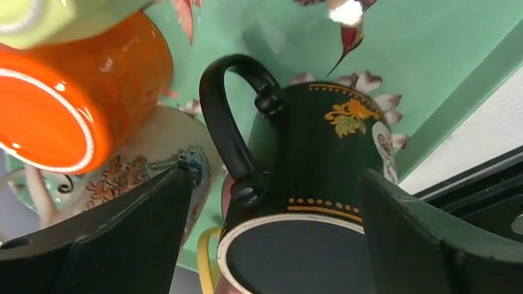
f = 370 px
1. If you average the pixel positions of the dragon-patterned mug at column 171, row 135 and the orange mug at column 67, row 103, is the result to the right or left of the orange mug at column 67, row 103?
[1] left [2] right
2
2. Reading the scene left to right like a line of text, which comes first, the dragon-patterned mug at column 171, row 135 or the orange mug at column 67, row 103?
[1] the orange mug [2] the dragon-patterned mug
1
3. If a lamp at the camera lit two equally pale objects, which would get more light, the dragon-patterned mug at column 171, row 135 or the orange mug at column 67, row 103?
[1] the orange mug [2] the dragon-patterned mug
1
